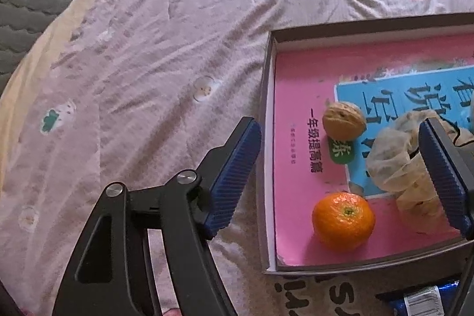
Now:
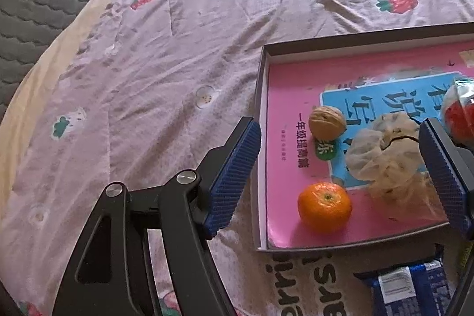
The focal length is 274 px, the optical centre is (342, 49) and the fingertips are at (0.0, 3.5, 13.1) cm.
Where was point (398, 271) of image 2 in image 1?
[426, 292]
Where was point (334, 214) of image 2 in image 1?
[356, 232]
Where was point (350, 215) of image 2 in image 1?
[372, 230]
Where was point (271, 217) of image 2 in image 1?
[280, 230]
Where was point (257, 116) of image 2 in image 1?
[263, 112]
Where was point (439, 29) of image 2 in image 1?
[462, 17]
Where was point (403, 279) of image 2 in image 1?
[432, 301]
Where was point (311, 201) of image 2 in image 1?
[329, 216]
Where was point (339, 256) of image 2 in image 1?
[358, 273]
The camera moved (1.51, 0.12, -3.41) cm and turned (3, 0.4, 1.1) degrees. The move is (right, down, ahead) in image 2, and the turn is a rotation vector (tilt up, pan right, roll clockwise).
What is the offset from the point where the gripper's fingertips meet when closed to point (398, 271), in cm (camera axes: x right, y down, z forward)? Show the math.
Match in image 1: (426, 292)
Lens distortion: too large to triangulate
Depth ≈ 13.8 cm
Right of the camera ≈ 3.8 cm
Down from the camera ≈ 15.0 cm
Offset = (right, down, depth) − fingertips = (3.8, 15.0, 13.8) − (0.0, 3.5, 13.1) = (3.8, 11.5, 0.7) cm
Would the fingertips close on that exact spot? no
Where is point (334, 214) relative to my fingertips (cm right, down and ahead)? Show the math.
Match in image 1: (356, 232)
Lens distortion: too large to triangulate
Depth ≈ 16.8 cm
Right of the camera ≈ -0.5 cm
Down from the camera ≈ 11.6 cm
Offset = (right, down, depth) − fingertips = (-0.5, 11.6, 16.8) − (0.0, 3.5, 13.1) = (-0.5, 8.1, 3.7) cm
Would the fingertips close on that exact spot? no
